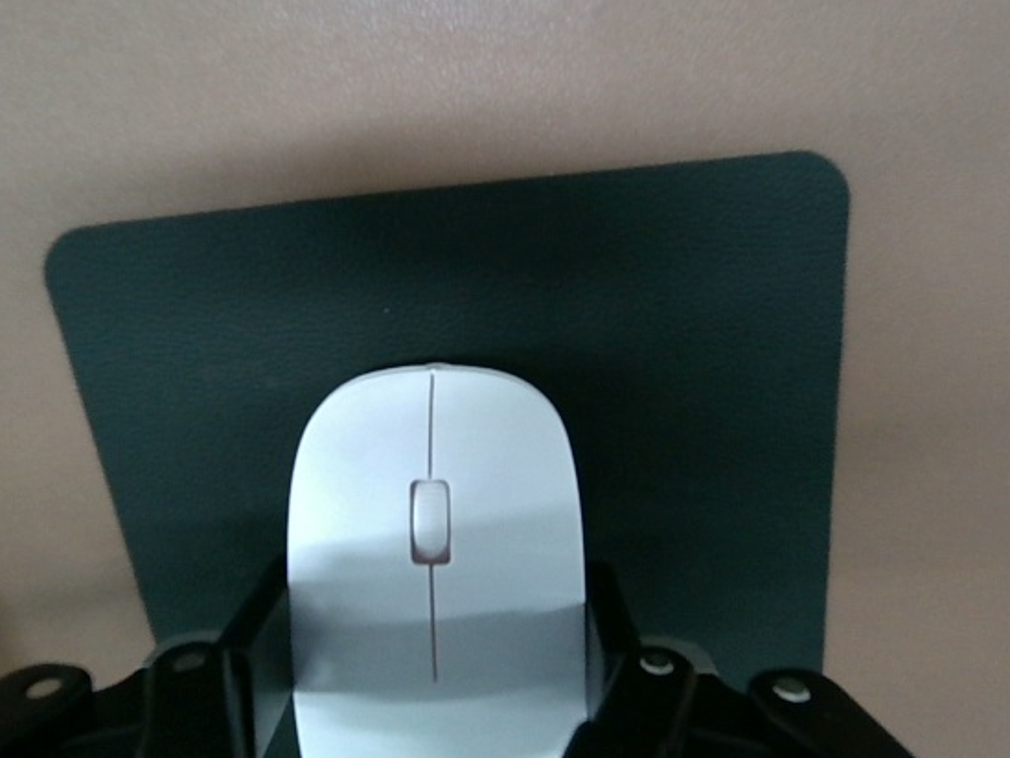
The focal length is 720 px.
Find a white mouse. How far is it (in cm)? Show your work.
Location: (436, 584)
Opposite edges: (287, 565), (582, 559)
Apparent span = √((582 - 287)² + (565 - 559)²) = 295 px
Actual span ≈ 5.6 cm
Depth = focal length · actual span / apparent span = 720 · 5.6 / 295 = 13.7 cm
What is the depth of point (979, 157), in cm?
14.1
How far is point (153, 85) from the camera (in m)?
0.134
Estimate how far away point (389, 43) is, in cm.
13.3
